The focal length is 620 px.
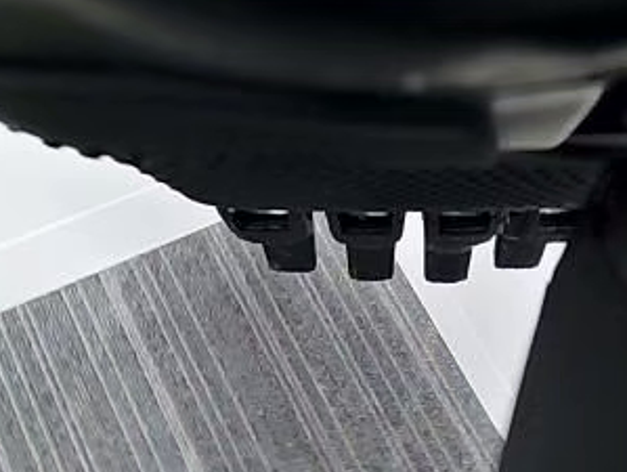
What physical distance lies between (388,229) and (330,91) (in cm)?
6.2

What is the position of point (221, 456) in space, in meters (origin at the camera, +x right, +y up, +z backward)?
(-0.091, -0.211, -0.593)

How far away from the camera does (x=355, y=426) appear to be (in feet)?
1.95

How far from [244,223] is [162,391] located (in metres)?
0.56

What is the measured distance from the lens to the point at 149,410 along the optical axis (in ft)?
2.04

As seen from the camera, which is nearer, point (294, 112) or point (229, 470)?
point (294, 112)

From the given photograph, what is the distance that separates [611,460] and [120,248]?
685 mm

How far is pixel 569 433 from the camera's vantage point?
51 mm

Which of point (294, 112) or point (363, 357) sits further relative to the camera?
point (363, 357)

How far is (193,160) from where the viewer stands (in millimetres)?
70

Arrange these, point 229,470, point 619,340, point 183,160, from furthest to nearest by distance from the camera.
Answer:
point 229,470 → point 183,160 → point 619,340

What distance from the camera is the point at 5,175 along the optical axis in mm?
563

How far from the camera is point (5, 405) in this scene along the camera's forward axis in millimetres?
635

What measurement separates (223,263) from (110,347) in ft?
0.46

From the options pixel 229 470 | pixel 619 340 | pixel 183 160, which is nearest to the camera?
pixel 619 340

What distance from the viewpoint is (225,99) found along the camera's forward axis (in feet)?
0.19

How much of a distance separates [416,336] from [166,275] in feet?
0.88

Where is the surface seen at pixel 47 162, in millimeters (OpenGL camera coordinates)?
(-214, 54, -572)

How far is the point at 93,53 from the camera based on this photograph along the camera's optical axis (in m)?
0.06

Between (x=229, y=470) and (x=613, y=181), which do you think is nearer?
(x=613, y=181)

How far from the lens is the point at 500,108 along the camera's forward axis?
0.177 ft

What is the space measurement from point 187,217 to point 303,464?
0.942ft

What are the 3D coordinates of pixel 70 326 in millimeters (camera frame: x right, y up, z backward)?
(-244, -94, -670)
